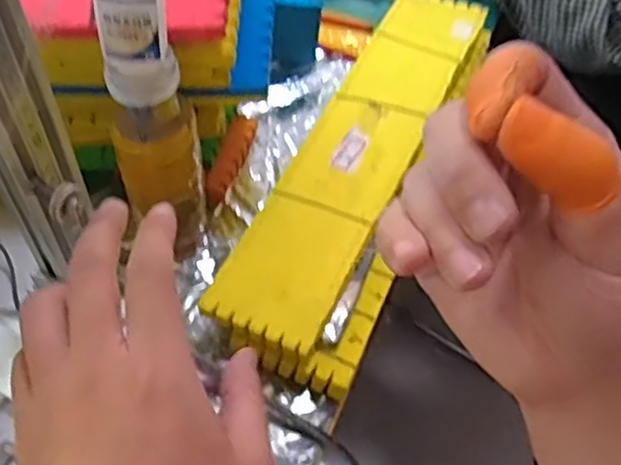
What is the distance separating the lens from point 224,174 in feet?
1.717

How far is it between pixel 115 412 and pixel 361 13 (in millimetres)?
525

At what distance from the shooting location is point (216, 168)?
0.521m

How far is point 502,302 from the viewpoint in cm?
27.0

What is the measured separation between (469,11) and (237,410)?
432 millimetres

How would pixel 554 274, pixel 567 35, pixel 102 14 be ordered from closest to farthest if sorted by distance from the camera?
pixel 554 274 < pixel 102 14 < pixel 567 35

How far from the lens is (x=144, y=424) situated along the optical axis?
0.791 feet

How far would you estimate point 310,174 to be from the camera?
19.07 inches

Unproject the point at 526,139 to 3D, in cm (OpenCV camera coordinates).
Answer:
(6.5, -2.8, 21.8)

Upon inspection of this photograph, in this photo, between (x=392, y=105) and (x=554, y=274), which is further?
(x=392, y=105)

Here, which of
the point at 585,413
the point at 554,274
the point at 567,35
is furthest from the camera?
the point at 567,35

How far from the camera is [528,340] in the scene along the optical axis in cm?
26.6

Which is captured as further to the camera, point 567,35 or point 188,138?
point 567,35

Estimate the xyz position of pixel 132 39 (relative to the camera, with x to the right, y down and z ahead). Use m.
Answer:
(-0.092, -0.099, 0.346)

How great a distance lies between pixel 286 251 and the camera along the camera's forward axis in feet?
1.426

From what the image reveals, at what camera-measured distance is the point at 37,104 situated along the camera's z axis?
308 millimetres

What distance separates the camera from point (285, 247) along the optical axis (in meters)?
0.436

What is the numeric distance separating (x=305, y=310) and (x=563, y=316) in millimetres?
191

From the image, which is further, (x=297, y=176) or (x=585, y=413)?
(x=297, y=176)

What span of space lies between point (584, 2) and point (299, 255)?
34.5 cm

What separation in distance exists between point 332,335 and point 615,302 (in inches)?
8.66

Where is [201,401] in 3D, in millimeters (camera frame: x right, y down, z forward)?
(-43, 66, 260)

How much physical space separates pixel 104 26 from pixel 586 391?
27.7cm
